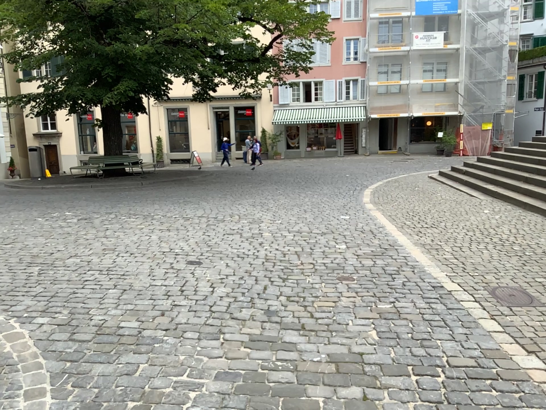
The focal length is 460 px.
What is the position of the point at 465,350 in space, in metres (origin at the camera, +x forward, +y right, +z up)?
(3.17, 1.36, -1.00)

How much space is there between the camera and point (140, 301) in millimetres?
4023

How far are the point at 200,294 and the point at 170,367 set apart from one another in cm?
134

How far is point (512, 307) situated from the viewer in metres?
3.95

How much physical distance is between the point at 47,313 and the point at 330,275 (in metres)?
2.71

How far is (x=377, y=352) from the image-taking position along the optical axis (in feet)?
10.3

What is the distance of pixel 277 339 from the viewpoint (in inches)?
131

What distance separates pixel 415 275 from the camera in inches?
190

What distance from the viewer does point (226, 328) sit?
3498 millimetres

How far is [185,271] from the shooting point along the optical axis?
4902 millimetres

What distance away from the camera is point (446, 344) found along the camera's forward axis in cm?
327

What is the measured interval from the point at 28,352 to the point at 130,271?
1.85m

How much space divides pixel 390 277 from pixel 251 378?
244 cm

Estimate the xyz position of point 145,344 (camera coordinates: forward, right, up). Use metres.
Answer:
(3.20, -0.86, -0.97)

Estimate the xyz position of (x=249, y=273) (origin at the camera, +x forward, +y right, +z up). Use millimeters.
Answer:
(4859, -201, -723)

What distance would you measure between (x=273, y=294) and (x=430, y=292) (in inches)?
58.8

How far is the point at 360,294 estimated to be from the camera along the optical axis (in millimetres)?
4270
